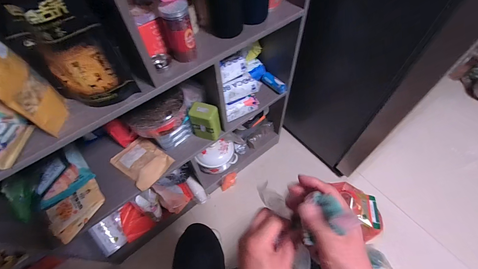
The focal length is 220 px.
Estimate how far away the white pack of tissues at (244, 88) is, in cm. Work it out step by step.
Endpoints: (224, 96), (260, 82)
True span ≈ 13.9 cm
Span in pixels = sqrt((260 - 224)^2 + (96 - 82)^2) = 39 px
Distance = focal length * true span / span in pixels = 220 * 13.9 / 39 = 78.4 cm
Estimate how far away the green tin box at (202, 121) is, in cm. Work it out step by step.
Endpoints: (204, 103), (204, 138)
True span ≈ 12.3 cm
Span in pixels = 138 - 103 = 35 px
Distance = focal length * true span / span in pixels = 220 * 12.3 / 35 = 77.3 cm
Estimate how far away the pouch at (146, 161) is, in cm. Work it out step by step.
Endpoints: (124, 148), (158, 179)
True span ≈ 15.6 cm
Span in pixels = sqrt((158 - 124)^2 + (179 - 148)^2) = 46 px
Distance = focal length * true span / span in pixels = 220 * 15.6 / 46 = 74.6 cm
